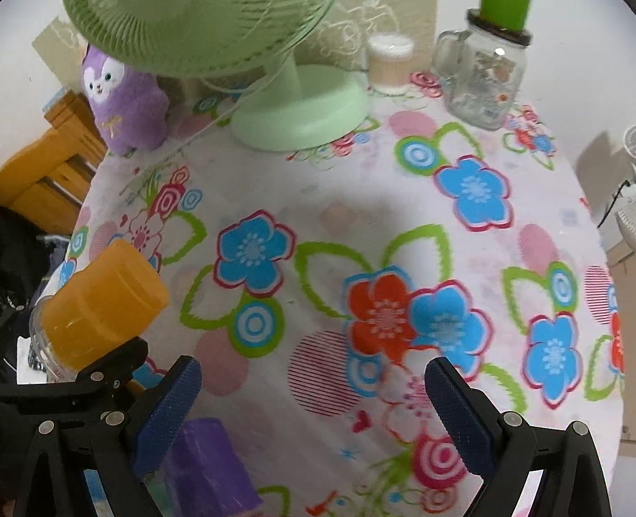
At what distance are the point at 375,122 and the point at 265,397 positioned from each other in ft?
0.997

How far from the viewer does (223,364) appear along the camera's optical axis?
208mm

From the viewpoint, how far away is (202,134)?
1.089ft

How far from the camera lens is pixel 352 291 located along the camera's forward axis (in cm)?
22.0

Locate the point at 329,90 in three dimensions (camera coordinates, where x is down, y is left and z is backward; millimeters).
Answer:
(-205, -15, -296)

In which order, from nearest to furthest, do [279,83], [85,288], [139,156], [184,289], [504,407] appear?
[85,288]
[504,407]
[184,289]
[279,83]
[139,156]

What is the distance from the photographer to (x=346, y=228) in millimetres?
243

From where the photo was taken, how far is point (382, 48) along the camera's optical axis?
10.13 inches

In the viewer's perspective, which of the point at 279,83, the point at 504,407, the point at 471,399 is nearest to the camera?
the point at 471,399

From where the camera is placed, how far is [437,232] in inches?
9.06

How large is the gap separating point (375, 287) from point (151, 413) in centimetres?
18.3

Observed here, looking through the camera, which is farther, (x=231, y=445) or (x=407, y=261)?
(x=407, y=261)

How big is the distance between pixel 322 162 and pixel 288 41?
0.442 ft

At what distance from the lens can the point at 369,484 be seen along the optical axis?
0.512 feet

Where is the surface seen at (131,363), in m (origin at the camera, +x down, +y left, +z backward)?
(0.057, 0.105, -0.123)

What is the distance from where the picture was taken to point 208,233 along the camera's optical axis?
262mm

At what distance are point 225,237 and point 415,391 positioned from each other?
8.43 inches

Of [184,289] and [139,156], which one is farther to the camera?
[139,156]

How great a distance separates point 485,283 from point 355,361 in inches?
5.04

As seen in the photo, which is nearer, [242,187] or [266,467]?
[266,467]

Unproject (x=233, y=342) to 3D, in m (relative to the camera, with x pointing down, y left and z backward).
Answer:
(0.068, 0.069, -0.215)

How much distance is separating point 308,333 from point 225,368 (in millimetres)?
76

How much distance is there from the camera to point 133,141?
319mm
